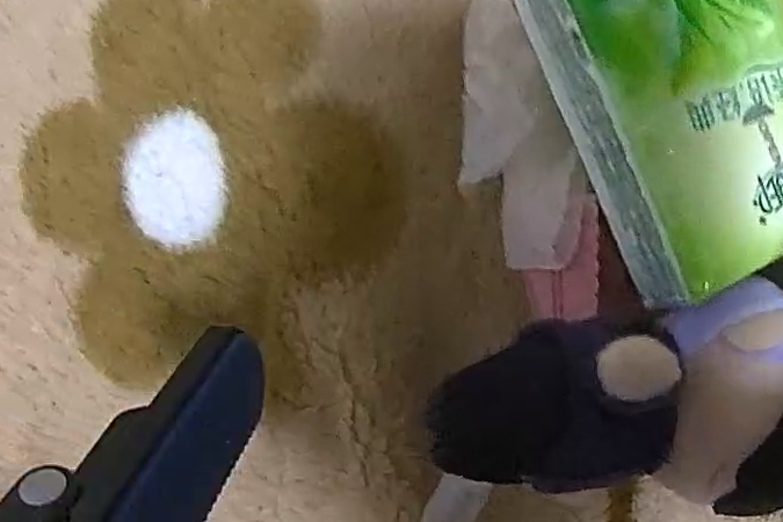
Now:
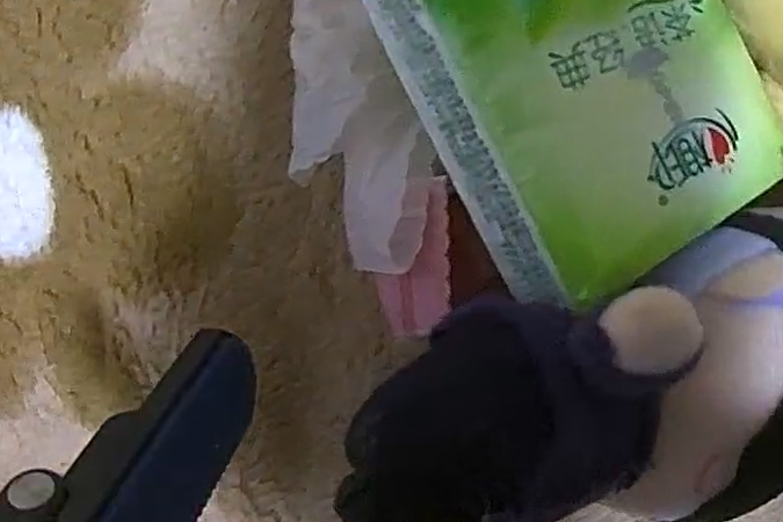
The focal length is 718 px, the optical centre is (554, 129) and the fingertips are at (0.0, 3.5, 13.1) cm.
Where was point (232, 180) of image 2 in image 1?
[403, 188]
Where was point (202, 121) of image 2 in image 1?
[379, 137]
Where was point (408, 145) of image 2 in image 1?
[568, 167]
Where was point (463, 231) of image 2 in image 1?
[606, 238]
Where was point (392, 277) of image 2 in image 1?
[547, 273]
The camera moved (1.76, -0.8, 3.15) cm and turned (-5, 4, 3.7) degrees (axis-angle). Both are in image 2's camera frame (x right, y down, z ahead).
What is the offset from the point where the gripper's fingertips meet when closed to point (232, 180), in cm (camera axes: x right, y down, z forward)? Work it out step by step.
Match in image 1: (403, 188)
Lens distortion: too large to triangulate
Estimated depth ≈ 13.8 cm
Right of the camera ≈ -6.7 cm
Down from the camera ≈ 1.1 cm
From the fingertips = (right, down, depth) - fingertips = (-6.7, 1.1, 13.8) - (0.0, 3.5, 13.1) = (-6.7, -2.4, 0.7) cm
If I closed now, would that point be between the fingertips? no
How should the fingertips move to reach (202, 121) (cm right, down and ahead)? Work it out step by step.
Match in image 1: (379, 137)
Lens distortion: too large to triangulate
Estimated depth ≈ 13.8 cm
Right of the camera ≈ -7.4 cm
Down from the camera ≈ -0.2 cm
From the fingertips = (right, down, depth) - fingertips = (-7.4, -0.2, 13.8) - (0.0, 3.5, 13.1) = (-7.4, -3.7, 0.7) cm
If I closed now, would that point be between the fingertips? no
